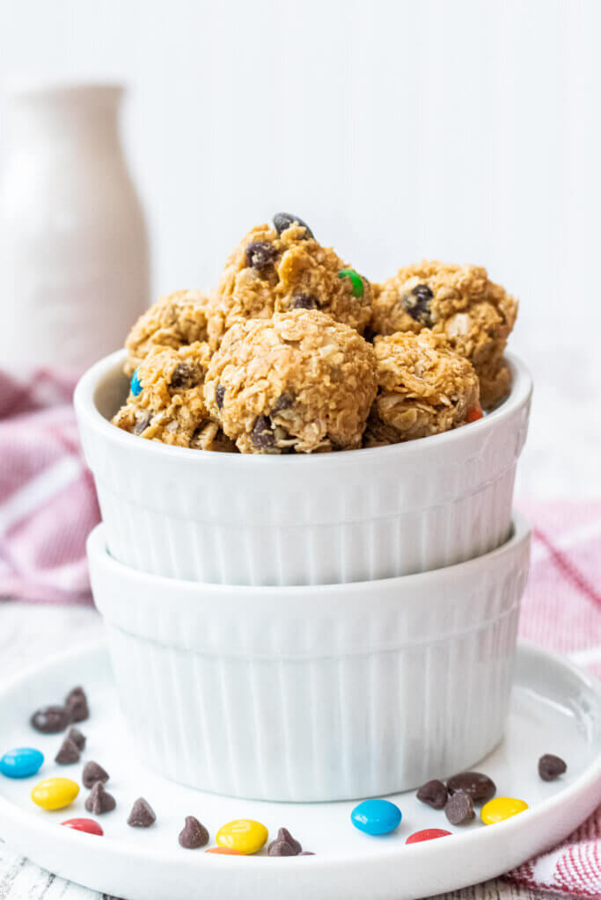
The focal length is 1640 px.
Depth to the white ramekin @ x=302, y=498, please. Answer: 35.1 cm.
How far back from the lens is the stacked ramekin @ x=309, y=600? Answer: 36.0 cm.
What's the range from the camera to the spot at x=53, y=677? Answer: 43.6 cm.
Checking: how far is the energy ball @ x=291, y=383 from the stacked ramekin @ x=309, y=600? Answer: 5.2 cm.
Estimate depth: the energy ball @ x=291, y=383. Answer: 33.8 cm.
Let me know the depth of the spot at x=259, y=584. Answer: 36.4 cm.
